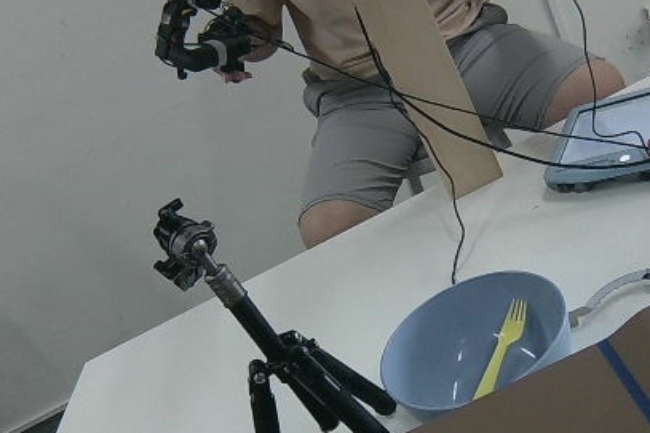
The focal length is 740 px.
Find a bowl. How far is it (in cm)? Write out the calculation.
Pixel: (436, 353)
Edge pixels: (383, 381), (560, 296)
Span in pixels = √((560 − 383)² + (381 − 296)²) = 196 px
Real span ≈ 19.3 cm
Depth = focal length × real span / span in pixels = 740 × 19.3 / 196 = 72.9 cm
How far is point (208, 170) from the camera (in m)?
2.41
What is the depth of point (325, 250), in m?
1.25
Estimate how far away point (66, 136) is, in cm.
227.7
